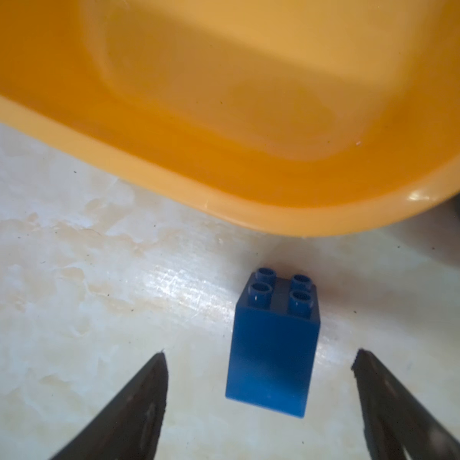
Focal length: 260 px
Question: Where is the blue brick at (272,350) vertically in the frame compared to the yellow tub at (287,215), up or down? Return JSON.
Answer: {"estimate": "down"}

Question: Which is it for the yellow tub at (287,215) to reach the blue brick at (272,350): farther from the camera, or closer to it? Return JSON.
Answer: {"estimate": "farther"}

